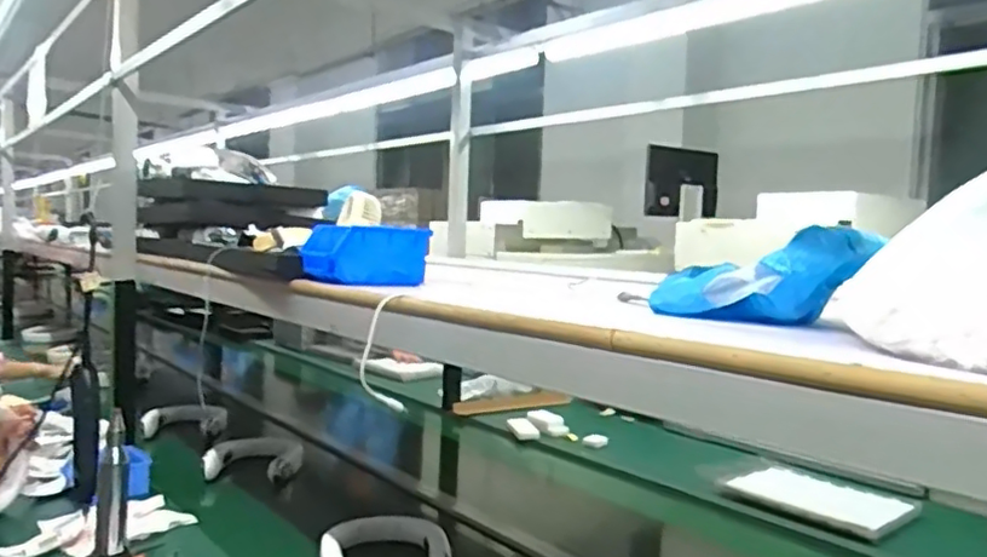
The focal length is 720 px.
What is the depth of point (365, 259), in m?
0.913
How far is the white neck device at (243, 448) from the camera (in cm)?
162.9
